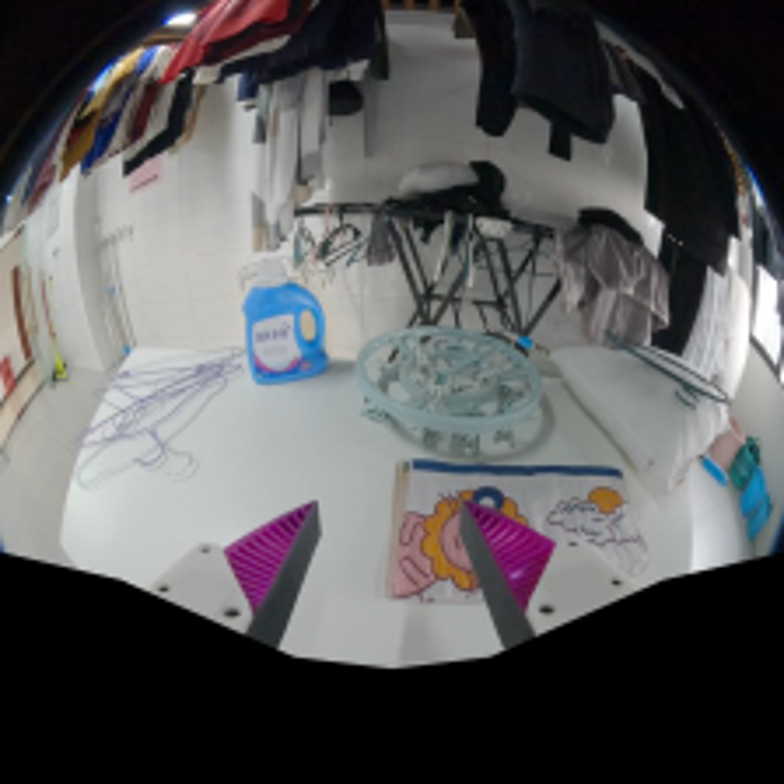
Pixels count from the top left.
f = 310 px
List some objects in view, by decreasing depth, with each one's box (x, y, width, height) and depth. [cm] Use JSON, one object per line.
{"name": "black folding rack", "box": [294, 203, 266, 133], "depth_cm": 152.4}
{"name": "gray hanging garment", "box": [368, 210, 28, 56], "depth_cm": 118.6}
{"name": "gray hanging garment", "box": [556, 224, 112, 122], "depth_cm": 80.4}
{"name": "blue detergent bottle", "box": [245, 259, 84, 126], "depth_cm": 51.6}
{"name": "cartoon print zipper pouch", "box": [388, 462, 260, 140], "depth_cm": 33.2}

